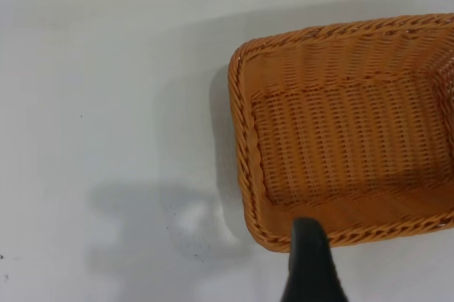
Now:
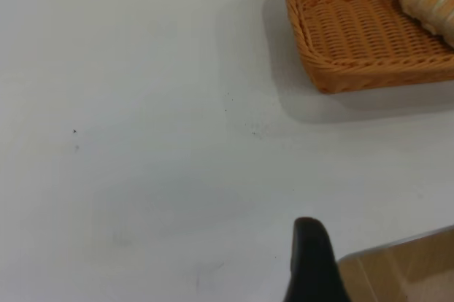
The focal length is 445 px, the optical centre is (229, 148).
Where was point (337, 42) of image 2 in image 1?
[287, 150]
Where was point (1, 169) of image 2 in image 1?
out of view
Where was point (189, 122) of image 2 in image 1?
[128, 243]
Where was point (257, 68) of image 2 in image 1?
[202, 174]
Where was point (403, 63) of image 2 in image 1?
[348, 235]
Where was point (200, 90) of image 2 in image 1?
[140, 201]
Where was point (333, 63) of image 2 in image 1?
[280, 241]
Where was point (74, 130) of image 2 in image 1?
[1, 256]
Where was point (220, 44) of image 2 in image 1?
[163, 140]
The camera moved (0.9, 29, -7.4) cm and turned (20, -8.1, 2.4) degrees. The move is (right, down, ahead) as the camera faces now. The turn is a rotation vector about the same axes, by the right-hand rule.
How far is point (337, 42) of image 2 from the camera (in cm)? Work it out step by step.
In image 1: (287, 150)
Lens distortion: small
Without the rotation = (287, 150) rotated by (-20, 8.1, -2.4) degrees = (363, 311)
Shift in y = 311 - 42 = 269 px
Pixels from centre = 311 - 148 = 163 px
Depth = (focal length · move down - pixels from centre · move ahead) / shift = (445 · 29 - 163 · (-7.4)) / 269 = (12905 - (-1206.2)) / 269 = 14111.2 / 269 = 52.5 cm
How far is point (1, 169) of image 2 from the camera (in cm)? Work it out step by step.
In image 1: out of view, so can't triangulate
Depth by eye ≈ 46.9 cm
